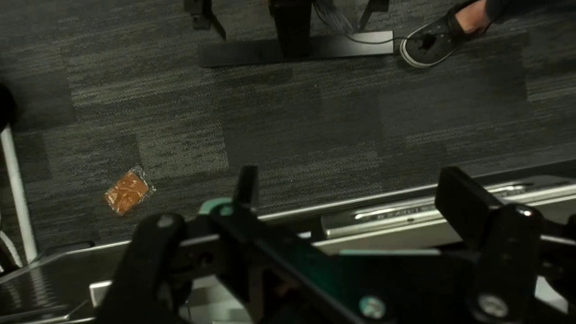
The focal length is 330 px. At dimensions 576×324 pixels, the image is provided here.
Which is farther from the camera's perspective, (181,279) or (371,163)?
(371,163)

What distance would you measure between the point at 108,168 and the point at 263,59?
0.638m

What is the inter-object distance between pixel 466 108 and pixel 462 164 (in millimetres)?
177

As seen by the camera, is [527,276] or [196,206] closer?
[527,276]

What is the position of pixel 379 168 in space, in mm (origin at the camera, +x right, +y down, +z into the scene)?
(293, 17, 1069)

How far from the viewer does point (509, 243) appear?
0.090 metres

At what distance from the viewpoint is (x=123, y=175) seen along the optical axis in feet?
3.672

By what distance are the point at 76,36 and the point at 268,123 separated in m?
0.716

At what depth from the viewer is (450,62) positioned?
1.045 meters

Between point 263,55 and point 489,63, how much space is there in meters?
0.713

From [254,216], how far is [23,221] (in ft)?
4.467

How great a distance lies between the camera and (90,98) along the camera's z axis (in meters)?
1.118

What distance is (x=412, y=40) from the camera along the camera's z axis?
3.382 ft

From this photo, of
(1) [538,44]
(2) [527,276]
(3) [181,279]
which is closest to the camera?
(2) [527,276]

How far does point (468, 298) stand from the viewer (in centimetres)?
7.0

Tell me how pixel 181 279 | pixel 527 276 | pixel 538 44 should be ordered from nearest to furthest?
pixel 527 276 → pixel 181 279 → pixel 538 44

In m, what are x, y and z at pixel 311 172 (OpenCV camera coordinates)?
(0.074, 0.027, 1.083)

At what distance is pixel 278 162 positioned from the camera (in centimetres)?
108.9

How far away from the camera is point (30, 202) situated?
3.737 feet

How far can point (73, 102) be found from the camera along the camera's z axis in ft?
3.681

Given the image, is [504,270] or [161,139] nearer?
[504,270]

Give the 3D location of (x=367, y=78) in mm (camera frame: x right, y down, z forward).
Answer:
(251, -274, 1062)

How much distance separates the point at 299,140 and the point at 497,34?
0.703 meters
